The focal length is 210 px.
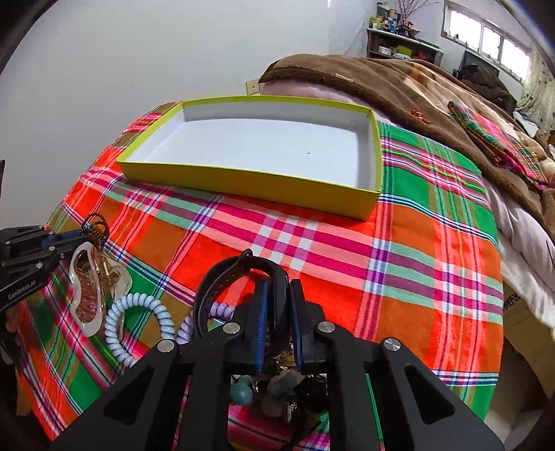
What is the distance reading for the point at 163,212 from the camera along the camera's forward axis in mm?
177

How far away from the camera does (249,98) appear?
242mm

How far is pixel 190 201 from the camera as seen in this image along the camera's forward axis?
0.182 m

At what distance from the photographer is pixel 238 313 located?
0.298 feet

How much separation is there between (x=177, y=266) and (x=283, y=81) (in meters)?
0.453

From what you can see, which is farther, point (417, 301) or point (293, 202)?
point (293, 202)

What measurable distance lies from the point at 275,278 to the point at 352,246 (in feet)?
0.210

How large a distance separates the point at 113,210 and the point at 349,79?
0.457 metres

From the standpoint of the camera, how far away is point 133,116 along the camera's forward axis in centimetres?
66.3

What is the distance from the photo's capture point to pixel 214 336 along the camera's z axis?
0.071 m

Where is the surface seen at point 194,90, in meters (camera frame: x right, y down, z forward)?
(-0.388, -0.674, 0.792)

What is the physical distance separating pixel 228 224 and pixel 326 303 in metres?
0.093

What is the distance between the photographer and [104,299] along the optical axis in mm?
104

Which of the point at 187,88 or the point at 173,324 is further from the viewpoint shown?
the point at 187,88

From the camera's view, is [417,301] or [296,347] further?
[417,301]

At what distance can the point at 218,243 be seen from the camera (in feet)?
0.510

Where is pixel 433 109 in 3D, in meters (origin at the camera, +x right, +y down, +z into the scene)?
(0.389, -0.305, 0.355)

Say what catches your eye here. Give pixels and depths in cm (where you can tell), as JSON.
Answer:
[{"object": "folded plaid cloth", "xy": [500, 146]}, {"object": "shallow yellow-green box", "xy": [243, 180], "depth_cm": 16.1}, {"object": "light blue coil tie", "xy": [139, 312]}, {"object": "black strap", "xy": [236, 274], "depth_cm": 13.7}, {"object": "lilac coil tie", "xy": [222, 309]}]
